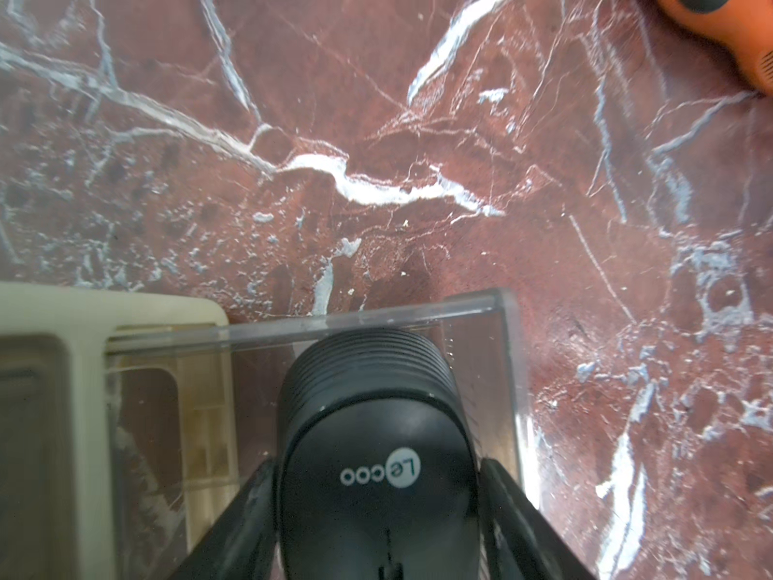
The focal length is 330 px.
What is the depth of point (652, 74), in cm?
17.3
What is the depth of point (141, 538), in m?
0.16
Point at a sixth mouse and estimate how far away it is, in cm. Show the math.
Pixel: (377, 452)
Edge pixels: (277, 454), (475, 454)
Apparent size = 475 - 277 = 198 px
Physical size: about 5.2 cm
Depth = focal length * physical size / apparent size = 330 * 5.2 / 198 = 8.7 cm
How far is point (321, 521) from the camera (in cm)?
8.1
